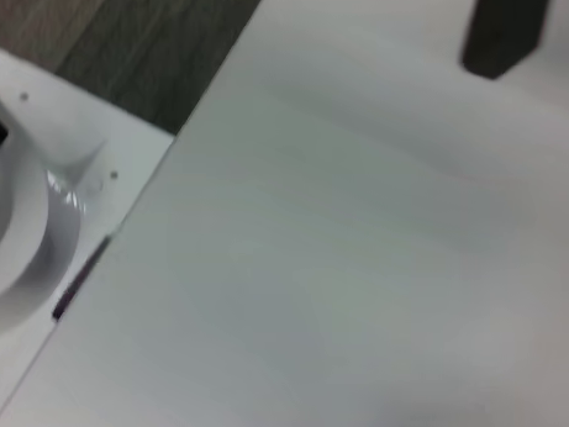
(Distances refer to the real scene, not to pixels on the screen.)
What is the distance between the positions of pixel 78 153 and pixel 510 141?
623mm

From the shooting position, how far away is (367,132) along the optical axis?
9.56 inches

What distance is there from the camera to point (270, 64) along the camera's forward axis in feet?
0.82

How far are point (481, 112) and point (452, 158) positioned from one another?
0.061ft

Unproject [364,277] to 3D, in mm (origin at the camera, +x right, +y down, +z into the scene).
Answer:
(24, 19, 227)

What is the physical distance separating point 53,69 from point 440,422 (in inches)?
40.57

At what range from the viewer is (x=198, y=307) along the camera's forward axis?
224mm

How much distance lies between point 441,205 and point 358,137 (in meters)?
0.03

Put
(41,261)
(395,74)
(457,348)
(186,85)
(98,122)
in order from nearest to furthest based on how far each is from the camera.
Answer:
(457,348), (395,74), (41,261), (98,122), (186,85)

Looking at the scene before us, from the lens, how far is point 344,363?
0.716ft

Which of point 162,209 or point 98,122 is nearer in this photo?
point 162,209

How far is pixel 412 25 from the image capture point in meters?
0.26

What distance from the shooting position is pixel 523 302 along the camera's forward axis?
224mm

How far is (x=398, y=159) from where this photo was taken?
0.786ft

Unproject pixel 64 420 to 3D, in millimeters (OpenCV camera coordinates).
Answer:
(-64, 60, 213)

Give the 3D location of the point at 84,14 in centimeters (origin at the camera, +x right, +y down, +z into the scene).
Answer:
(-30.6, -30.5, 115.4)

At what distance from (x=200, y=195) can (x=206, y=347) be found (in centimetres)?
4.8

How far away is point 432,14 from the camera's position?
0.26 meters

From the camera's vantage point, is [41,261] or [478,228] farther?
[41,261]

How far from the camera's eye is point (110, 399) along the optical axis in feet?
0.71

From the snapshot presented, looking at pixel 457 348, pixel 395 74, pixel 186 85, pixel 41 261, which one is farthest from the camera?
pixel 186 85
